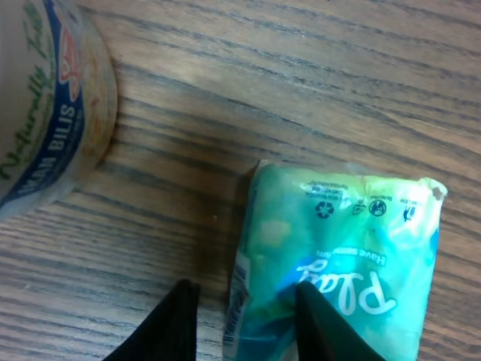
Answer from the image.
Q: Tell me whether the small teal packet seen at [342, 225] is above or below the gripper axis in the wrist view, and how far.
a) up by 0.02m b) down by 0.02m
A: a
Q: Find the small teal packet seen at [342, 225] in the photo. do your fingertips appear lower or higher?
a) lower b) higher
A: a
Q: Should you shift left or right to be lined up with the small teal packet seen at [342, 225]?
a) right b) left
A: a
